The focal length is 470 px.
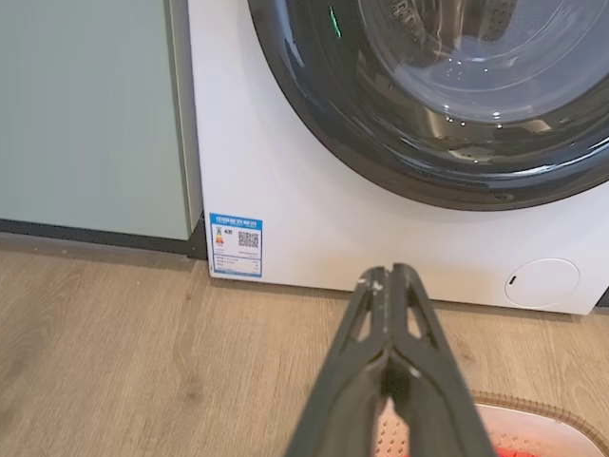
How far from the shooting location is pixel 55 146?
616 mm

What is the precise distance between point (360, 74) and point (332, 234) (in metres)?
0.23

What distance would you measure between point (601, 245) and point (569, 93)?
262mm

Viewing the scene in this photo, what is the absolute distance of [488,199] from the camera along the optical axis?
52.6 cm

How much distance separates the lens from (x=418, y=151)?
514 mm

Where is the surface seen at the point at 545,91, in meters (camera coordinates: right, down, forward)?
(0.264, -0.153, 0.472)

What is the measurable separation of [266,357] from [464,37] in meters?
0.47

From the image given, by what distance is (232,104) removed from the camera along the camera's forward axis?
532 mm

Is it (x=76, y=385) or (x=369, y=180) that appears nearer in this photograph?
(x=369, y=180)

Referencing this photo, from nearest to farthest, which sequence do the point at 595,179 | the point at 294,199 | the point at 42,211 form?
the point at 595,179 < the point at 294,199 < the point at 42,211

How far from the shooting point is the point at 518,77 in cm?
47.6

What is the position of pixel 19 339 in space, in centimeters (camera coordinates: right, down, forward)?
(-36.0, 14.3, 67.3)

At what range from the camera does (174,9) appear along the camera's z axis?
1.585 feet

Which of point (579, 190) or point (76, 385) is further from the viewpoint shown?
point (76, 385)

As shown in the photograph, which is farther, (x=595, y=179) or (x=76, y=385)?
(x=76, y=385)

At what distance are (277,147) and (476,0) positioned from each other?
0.888 ft

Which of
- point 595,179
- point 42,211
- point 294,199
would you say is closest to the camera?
point 595,179

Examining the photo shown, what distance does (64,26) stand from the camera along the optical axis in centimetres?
51.1

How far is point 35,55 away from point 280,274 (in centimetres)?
38.6

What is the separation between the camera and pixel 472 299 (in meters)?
0.70

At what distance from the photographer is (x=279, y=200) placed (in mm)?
612

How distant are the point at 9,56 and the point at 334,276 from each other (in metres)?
0.46

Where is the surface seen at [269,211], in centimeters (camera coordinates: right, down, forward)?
(-4.3, -2.2, 62.6)
